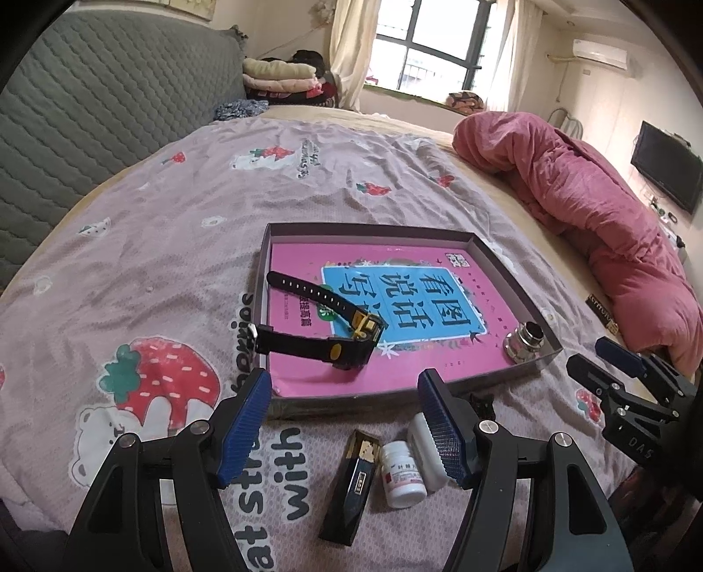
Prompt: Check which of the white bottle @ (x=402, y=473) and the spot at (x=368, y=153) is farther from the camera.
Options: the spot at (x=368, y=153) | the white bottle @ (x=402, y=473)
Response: the spot at (x=368, y=153)

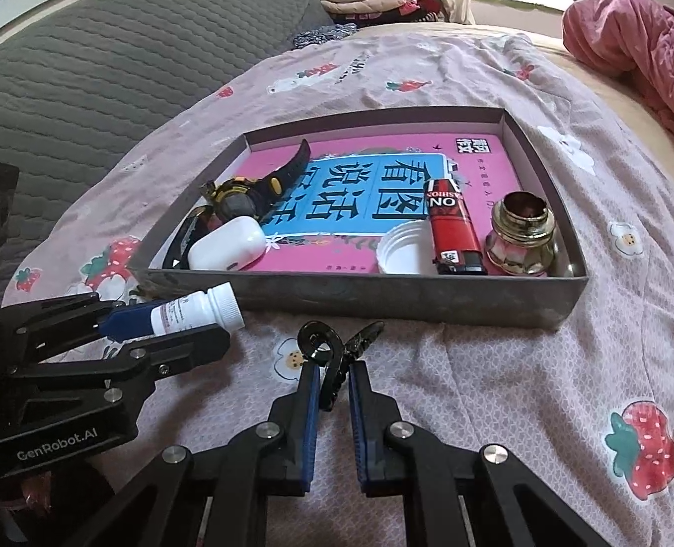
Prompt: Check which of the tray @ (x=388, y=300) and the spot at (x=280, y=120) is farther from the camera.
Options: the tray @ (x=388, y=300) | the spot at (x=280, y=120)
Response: the spot at (x=280, y=120)

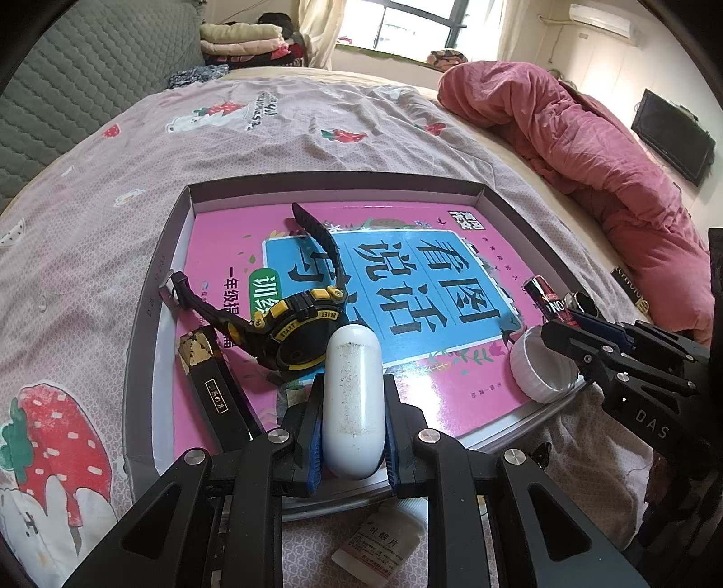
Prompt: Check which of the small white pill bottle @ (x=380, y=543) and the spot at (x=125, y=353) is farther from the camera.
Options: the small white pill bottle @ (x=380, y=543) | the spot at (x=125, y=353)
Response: the spot at (x=125, y=353)

